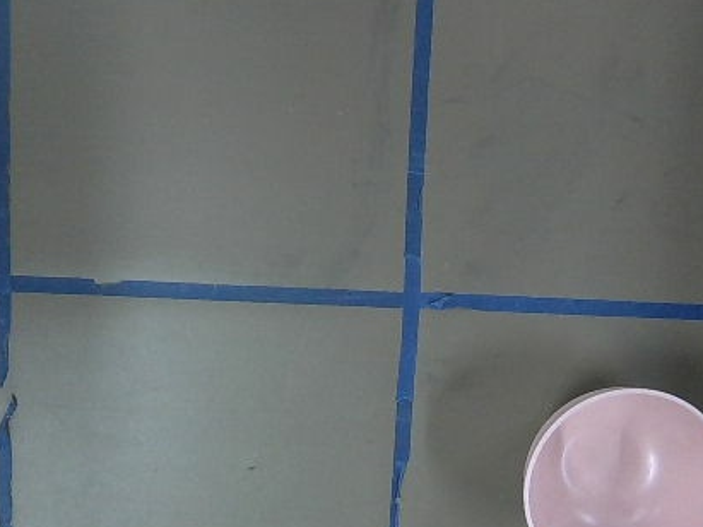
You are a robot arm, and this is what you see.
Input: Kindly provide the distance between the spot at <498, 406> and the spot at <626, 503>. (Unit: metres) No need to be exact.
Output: Roughly 0.10 metres.
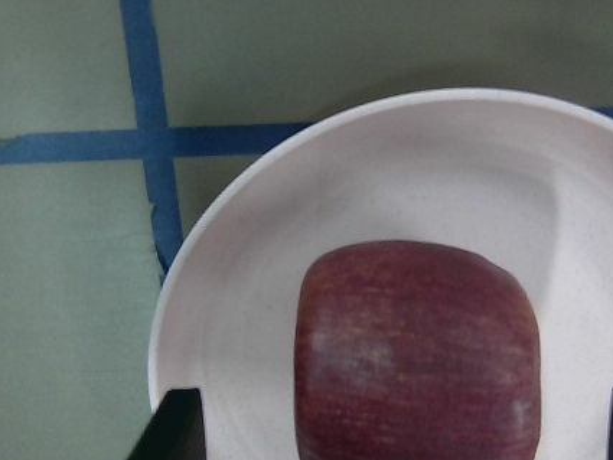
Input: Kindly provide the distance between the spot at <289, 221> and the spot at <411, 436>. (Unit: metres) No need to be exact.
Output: Roughly 0.08 metres.
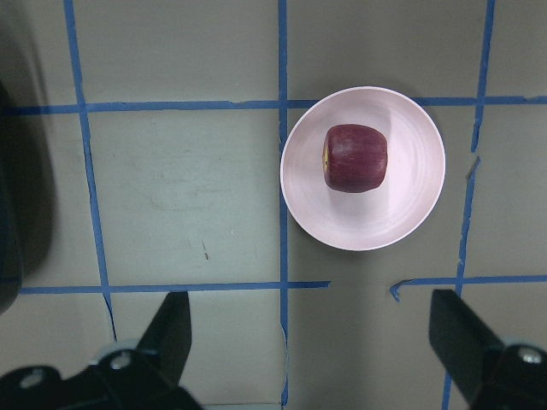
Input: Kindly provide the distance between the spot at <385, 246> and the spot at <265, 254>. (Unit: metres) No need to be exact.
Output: Roughly 0.15 metres.
